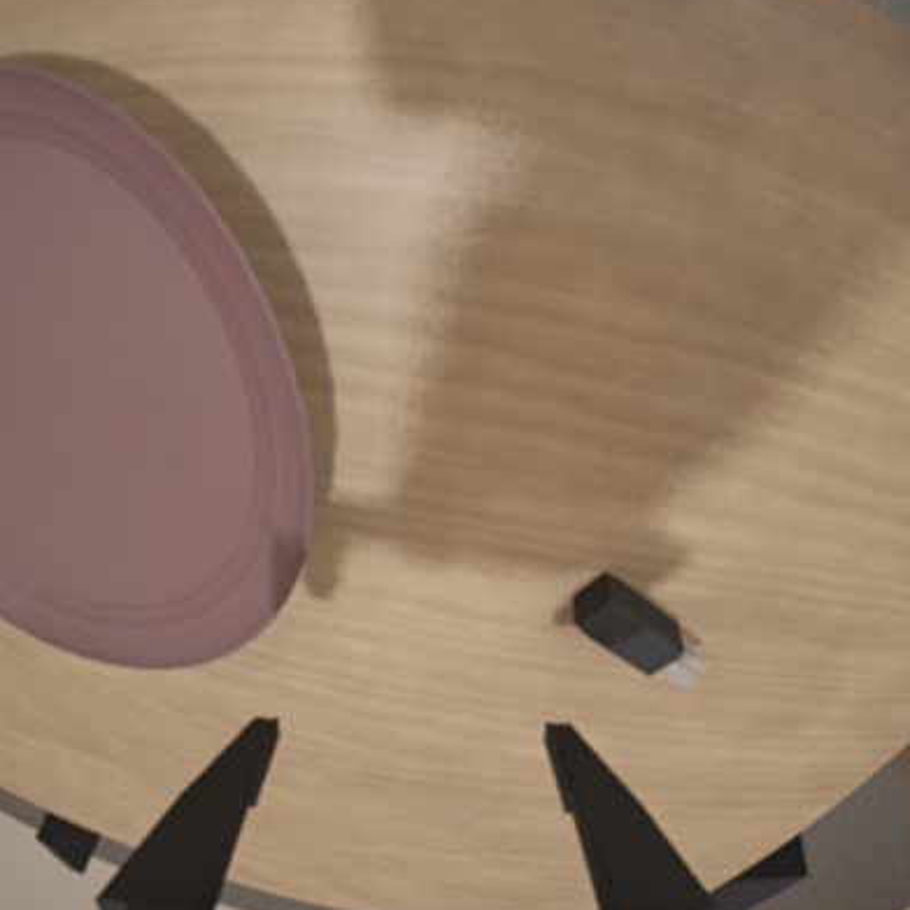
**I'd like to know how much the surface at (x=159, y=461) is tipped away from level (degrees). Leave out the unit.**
0

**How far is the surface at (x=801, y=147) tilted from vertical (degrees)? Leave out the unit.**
90

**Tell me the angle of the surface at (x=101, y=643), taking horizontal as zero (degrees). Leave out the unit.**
39

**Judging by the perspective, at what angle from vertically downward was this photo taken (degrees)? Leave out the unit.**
32

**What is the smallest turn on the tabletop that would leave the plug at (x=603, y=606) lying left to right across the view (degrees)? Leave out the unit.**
38

